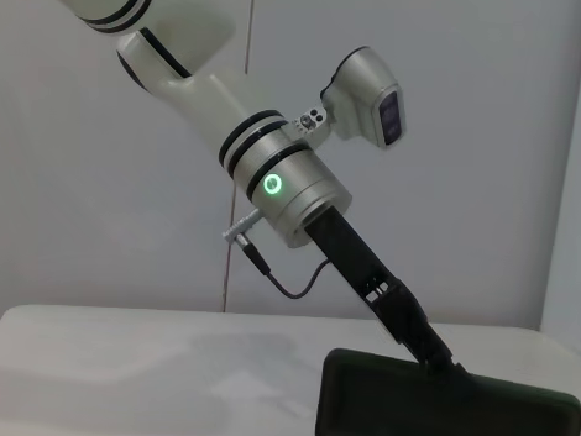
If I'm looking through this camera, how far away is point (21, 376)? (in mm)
604 millimetres.
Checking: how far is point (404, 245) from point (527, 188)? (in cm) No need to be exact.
16 centimetres.
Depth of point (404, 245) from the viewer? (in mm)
856 millimetres.
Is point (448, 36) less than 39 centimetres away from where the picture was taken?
No.
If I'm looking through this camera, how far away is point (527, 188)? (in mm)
877 millimetres.
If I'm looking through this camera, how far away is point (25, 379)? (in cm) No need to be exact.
60 centimetres.
